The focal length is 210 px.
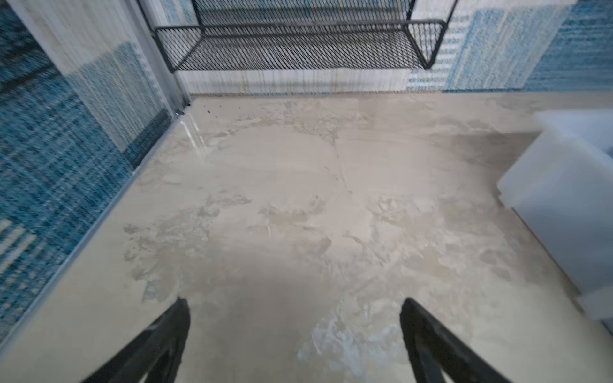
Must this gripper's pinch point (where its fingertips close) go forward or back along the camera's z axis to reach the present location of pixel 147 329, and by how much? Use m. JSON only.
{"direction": "back", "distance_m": 0.017}

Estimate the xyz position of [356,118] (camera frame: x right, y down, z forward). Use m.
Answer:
(0.095, -0.095, 0.330)

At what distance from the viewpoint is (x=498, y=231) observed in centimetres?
19.7

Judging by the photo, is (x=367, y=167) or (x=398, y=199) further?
(x=367, y=167)

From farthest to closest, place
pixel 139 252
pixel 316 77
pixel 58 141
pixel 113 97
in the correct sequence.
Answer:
pixel 316 77, pixel 113 97, pixel 58 141, pixel 139 252

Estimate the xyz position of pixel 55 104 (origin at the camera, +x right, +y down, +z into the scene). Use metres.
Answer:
(-0.275, -0.087, 0.246)

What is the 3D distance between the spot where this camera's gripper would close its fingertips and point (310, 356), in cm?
8.3

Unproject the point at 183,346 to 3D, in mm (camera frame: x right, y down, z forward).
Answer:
(-46, 63, 90)

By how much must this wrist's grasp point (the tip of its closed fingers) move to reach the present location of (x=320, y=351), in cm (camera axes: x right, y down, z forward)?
(1.9, 5.9, 5.6)

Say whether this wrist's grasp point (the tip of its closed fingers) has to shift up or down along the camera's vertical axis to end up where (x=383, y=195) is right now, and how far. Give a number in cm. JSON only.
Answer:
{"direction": "up", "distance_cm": 4.1}

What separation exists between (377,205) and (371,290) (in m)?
0.083

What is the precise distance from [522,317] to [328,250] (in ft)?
0.474

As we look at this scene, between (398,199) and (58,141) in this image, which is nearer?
(398,199)

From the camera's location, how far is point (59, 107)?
9.84 inches

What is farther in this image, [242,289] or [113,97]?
[113,97]

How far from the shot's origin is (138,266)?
0.199 metres

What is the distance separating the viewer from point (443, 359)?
71mm

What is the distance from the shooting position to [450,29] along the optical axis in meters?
0.332

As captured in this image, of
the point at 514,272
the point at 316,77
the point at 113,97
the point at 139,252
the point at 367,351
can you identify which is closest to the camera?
the point at 367,351

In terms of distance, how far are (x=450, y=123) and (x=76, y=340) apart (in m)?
0.459

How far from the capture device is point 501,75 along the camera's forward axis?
36.6cm

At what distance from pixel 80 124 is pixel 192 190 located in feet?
0.561

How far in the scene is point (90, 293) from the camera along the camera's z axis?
185 mm

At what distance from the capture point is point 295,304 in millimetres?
170

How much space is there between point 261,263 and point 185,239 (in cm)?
8.2

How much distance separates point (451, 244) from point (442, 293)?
1.80 inches

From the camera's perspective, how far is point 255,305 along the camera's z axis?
17.2 centimetres
